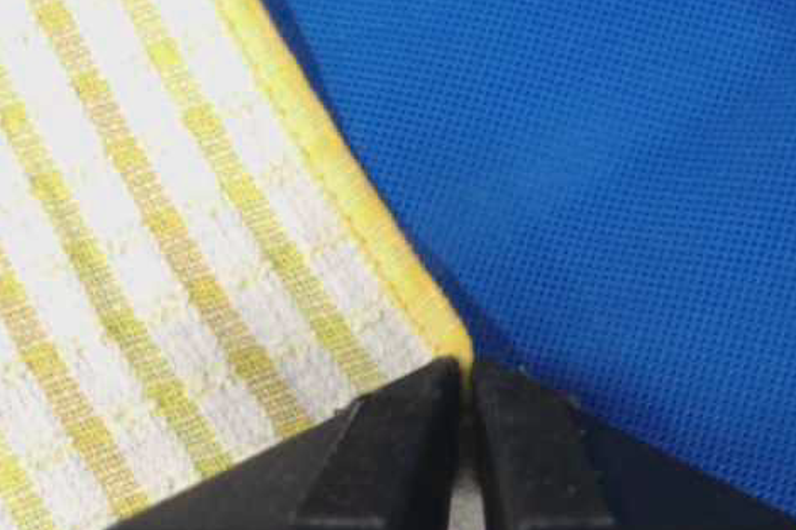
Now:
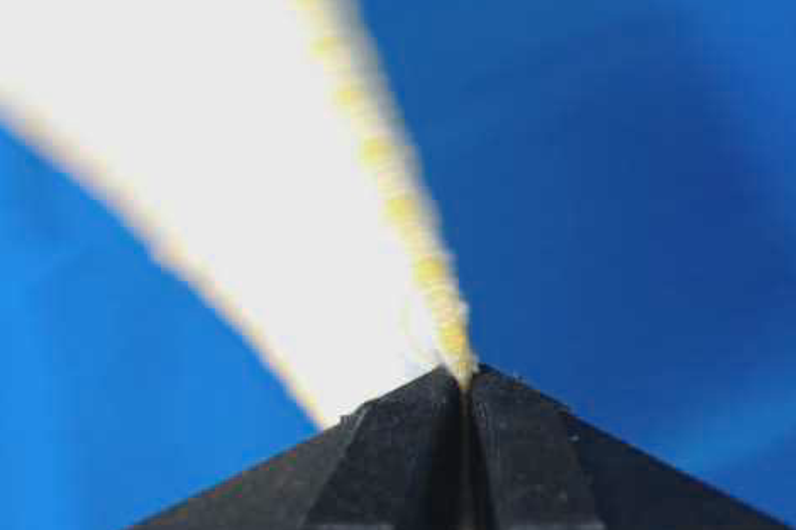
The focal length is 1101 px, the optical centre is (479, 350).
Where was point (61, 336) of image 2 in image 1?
out of view
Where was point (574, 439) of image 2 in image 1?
on the gripper
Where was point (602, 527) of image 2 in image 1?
on the gripper
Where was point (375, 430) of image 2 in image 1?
on the gripper
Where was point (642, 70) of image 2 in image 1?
out of view
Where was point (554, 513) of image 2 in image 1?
on the gripper
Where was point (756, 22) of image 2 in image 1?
out of view
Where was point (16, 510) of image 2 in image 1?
out of view
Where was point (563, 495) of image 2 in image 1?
on the gripper
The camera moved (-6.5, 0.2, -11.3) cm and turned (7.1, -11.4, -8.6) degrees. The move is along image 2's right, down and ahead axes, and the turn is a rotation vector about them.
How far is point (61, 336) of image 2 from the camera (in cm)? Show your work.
In image 1: out of view, so can't triangulate
Estimated depth: about 34.1 cm
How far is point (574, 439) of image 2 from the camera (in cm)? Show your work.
In image 1: it moves with the camera, so can't triangulate
Estimated depth: about 11.1 cm
